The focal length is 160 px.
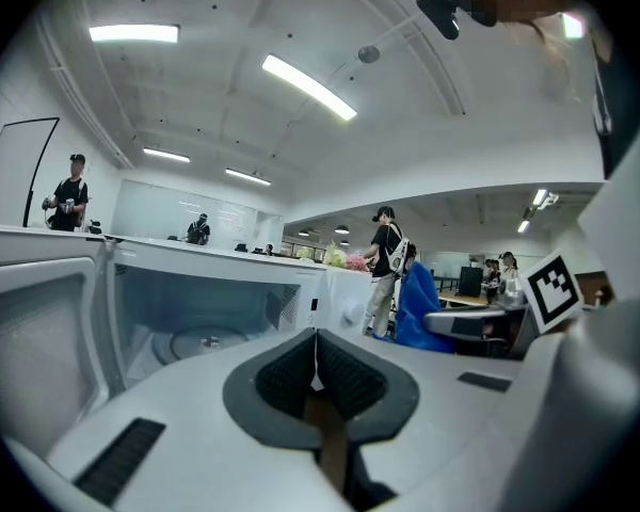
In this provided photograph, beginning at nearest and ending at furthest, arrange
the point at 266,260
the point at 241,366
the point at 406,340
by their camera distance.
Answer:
the point at 241,366 → the point at 406,340 → the point at 266,260

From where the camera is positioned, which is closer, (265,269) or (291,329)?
(265,269)

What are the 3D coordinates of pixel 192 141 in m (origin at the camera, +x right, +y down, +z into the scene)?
(-3.464, -3.107, 3.056)

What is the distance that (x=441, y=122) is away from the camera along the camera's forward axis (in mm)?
1671

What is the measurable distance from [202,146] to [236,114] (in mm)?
1774

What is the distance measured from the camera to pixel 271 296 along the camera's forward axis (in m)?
0.399

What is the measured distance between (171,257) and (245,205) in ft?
17.000

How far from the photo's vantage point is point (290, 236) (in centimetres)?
556.1

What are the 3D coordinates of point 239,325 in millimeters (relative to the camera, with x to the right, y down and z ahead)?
(-229, 202, 412)

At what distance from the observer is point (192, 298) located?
385 mm

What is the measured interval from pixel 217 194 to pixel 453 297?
19.949 ft

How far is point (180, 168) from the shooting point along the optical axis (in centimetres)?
338.7

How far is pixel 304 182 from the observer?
4.738 meters

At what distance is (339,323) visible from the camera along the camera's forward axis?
283 millimetres

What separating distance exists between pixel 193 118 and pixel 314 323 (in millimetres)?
4764

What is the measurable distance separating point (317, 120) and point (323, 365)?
12.139 feet

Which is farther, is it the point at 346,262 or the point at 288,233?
the point at 288,233

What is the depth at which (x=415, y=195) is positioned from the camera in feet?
7.083

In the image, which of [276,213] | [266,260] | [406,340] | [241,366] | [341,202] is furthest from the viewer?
[276,213]

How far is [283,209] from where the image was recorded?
17.320 ft

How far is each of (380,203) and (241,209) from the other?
158.35 inches

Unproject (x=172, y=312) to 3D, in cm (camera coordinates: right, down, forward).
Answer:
(-40.4, 15.9, 33.6)

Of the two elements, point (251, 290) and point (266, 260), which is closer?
point (266, 260)
